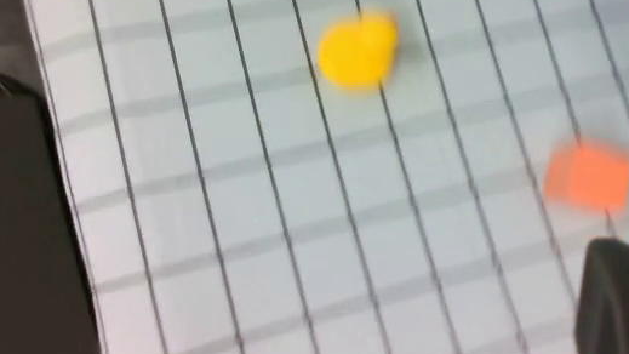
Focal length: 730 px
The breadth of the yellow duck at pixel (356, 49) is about 5 cm.
